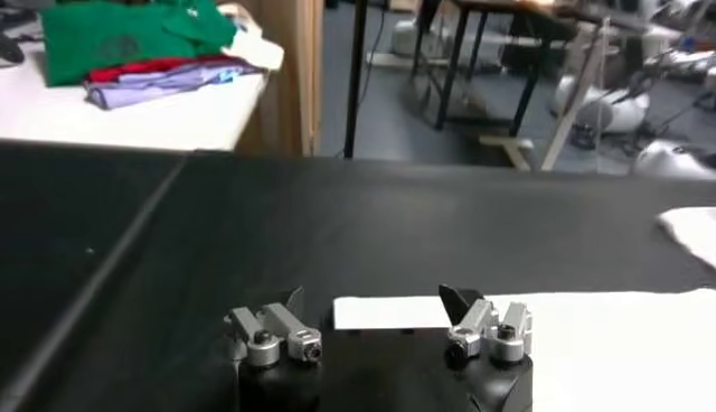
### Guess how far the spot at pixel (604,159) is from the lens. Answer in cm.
222.7

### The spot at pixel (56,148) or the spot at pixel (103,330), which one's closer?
spot at pixel (103,330)

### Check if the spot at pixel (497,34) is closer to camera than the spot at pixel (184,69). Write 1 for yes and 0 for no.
0

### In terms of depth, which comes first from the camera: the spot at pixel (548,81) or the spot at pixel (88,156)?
spot at pixel (88,156)

